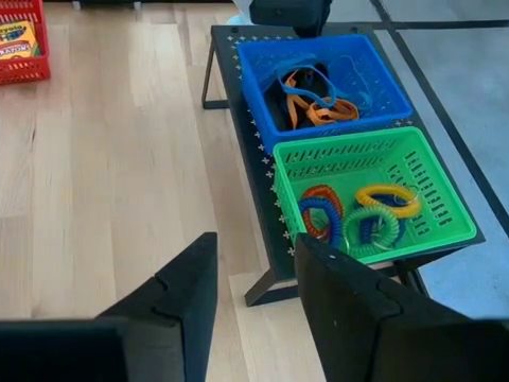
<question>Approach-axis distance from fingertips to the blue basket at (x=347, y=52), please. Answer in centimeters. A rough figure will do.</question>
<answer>30</answer>
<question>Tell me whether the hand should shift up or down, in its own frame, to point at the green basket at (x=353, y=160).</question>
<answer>down</answer>
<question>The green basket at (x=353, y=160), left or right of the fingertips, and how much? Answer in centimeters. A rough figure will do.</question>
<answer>right 11</answer>
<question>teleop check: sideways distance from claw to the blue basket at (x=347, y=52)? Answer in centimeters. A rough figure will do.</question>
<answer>right 12</answer>
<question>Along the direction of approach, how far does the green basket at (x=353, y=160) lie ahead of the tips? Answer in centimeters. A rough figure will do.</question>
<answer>23</answer>
